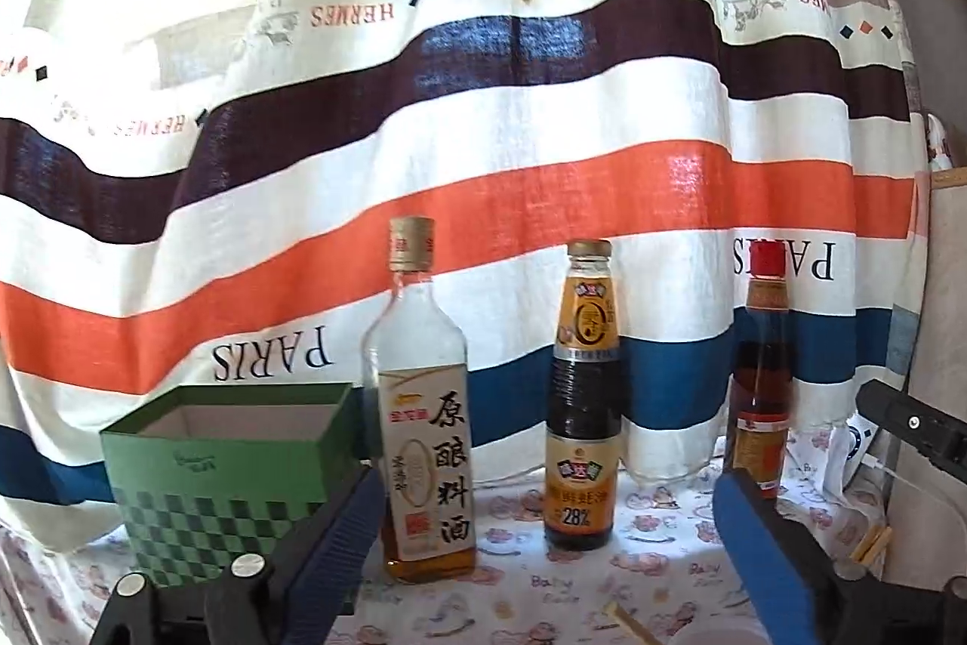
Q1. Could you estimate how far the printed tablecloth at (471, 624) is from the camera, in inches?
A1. roughly 11.8 in

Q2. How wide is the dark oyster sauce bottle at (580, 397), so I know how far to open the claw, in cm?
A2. roughly 5.8 cm

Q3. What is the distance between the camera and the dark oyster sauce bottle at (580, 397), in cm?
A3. roughly 33.9 cm

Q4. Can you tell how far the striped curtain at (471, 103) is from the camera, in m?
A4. roughly 0.300 m

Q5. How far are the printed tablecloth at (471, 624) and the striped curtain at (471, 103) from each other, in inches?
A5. roughly 15.1 in

